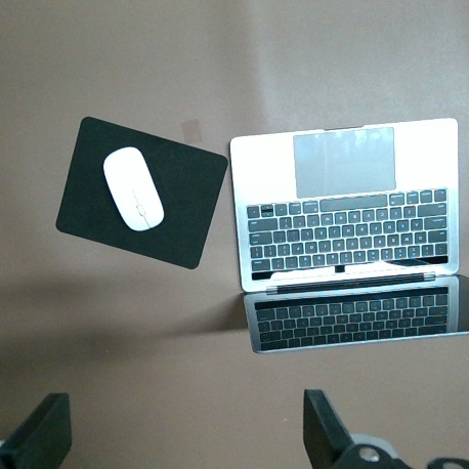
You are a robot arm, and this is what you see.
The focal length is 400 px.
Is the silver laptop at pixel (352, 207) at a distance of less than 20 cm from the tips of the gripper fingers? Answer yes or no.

No.

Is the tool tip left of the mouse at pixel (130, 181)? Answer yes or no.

No.

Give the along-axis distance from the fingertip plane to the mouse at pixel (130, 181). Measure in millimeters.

Around 368 mm.

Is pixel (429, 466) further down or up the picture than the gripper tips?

Down.

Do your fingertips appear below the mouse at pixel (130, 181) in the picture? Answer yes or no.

Yes.

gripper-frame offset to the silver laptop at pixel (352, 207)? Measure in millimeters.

Right: 197 mm, up: 87 mm and forward: 381 mm.

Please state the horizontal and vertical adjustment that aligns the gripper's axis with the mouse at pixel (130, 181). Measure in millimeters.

Left: 100 mm and up: 120 mm.

